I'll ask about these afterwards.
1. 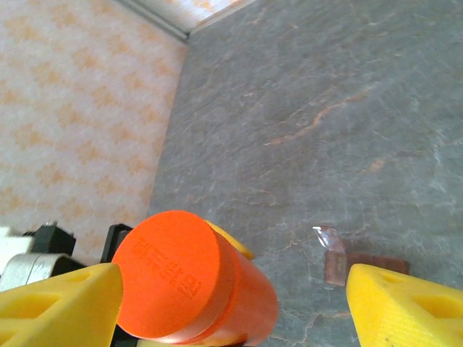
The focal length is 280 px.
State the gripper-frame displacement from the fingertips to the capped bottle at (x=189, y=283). Left 0.017 m, down 0.012 m, forward 0.008 m.
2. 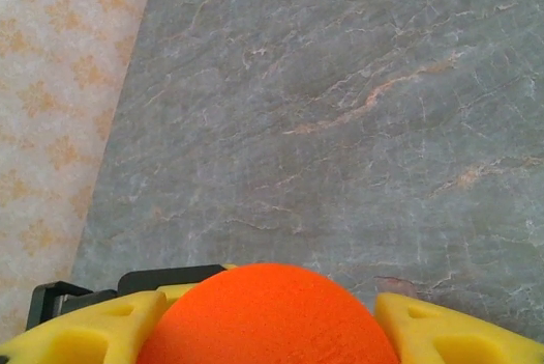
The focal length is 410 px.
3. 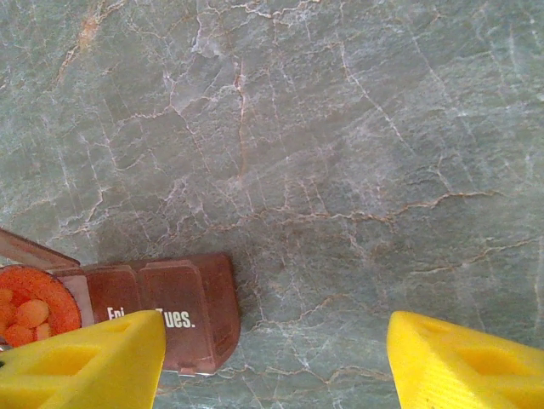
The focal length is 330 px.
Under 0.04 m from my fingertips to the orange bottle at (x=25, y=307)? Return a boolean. False
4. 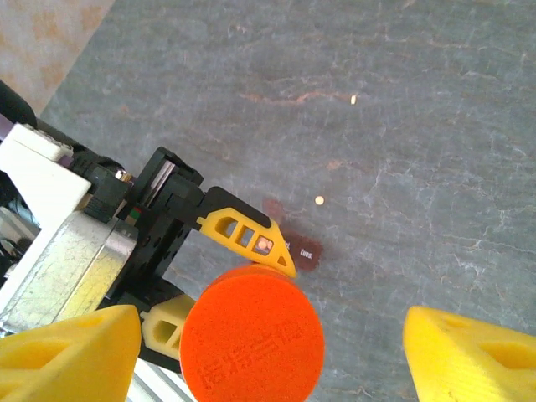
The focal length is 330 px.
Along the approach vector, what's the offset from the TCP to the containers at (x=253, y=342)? 0.009 m.
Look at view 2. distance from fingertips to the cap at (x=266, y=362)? 0.024 m.
